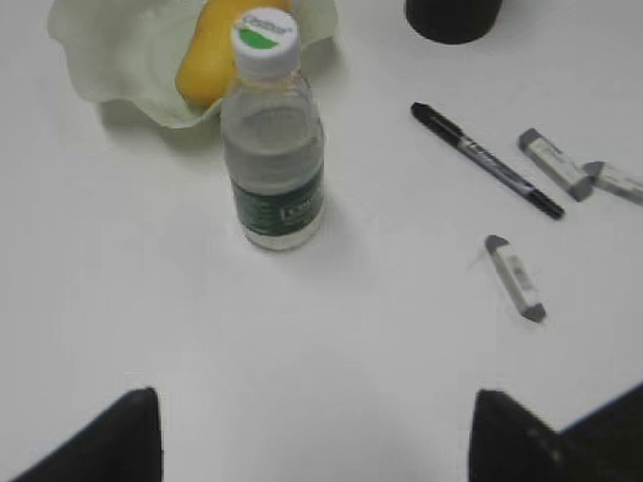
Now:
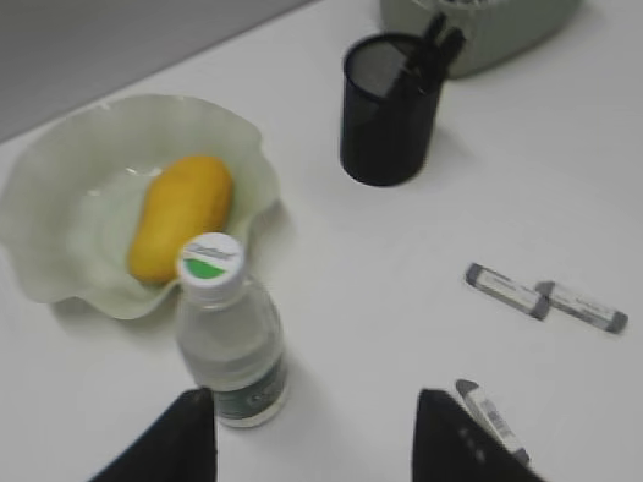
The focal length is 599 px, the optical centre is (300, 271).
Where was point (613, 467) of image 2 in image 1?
[632, 335]
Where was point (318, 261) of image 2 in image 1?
[367, 109]
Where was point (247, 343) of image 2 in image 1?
[289, 140]
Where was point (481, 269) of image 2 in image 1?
[536, 136]
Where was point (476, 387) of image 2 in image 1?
[506, 243]
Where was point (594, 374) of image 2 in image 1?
[631, 249]
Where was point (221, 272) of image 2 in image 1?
[274, 44]
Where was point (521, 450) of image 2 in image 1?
[538, 305]
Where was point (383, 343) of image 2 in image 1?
[421, 193]
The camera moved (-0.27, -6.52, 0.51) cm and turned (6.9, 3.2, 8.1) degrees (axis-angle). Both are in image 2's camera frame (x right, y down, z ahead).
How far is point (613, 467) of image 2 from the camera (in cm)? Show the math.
Same point in image 1: (632, 335)
Lens distortion: small
With the camera's turn undone = (632, 335) rotated by (-6.9, -3.2, -8.1) degrees = (605, 361)
Shift in y = 361 - 467 = -106 px
Pixels from centre = 361 - 271 = 90 px
Depth = (focal length * move down - pixels from centre * move ahead) / shift = (599 * (-6.52) - 90 * 0.51) / (-106) = (-3905.48 - 45.9) / (-106) = -3951.38 / (-106) = 37.3 cm
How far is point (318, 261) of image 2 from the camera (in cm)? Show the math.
Same point in image 1: (367, 109)
Lens distortion: small
With the camera's turn undone = (367, 109) rotated by (-6.9, -3.2, -8.1) degrees = (314, 179)
Shift in y = 179 - 261 = -82 px
Pixels from centre = 179 - 271 = -92 px
Depth = (focal length * move down - pixels from centre * move ahead) / shift = (599 * (-6.52) - (-92) * 0.51) / (-82) = (-3905.48 - (-46.92)) / (-82) = -3858.56 / (-82) = 47.1 cm
